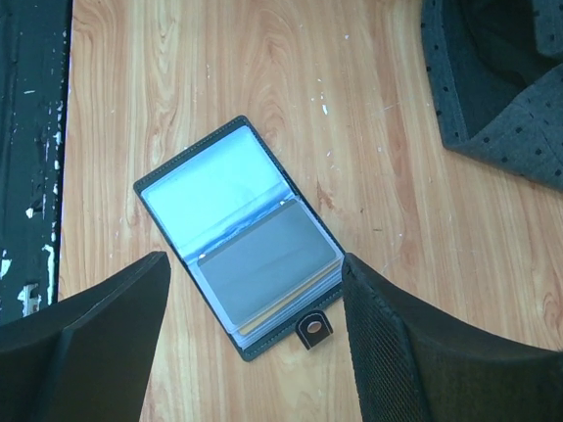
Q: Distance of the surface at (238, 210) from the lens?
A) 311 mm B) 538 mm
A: A
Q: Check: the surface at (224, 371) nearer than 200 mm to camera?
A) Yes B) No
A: B
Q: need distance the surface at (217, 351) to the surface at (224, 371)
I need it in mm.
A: 14 mm
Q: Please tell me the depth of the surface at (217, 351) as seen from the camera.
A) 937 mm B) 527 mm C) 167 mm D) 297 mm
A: D
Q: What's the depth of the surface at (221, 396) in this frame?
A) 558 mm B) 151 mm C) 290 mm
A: C
